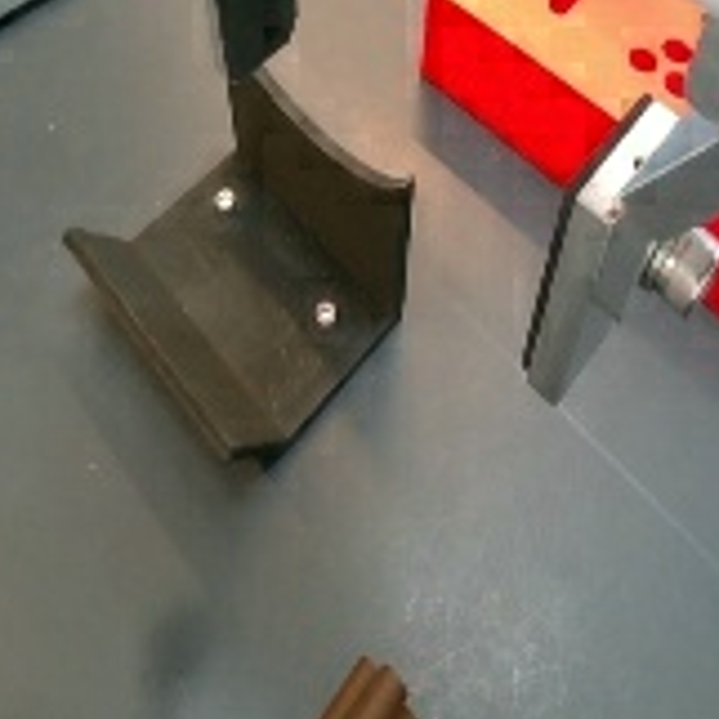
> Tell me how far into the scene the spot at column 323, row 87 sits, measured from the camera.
41.0 cm
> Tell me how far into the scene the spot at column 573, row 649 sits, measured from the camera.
28.2 cm
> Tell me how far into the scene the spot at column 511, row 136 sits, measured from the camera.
38.7 cm
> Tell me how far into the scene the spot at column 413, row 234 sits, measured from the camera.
36.5 cm
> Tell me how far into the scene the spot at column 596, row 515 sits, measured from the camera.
30.5 cm
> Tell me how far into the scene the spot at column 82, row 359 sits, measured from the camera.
33.3 cm
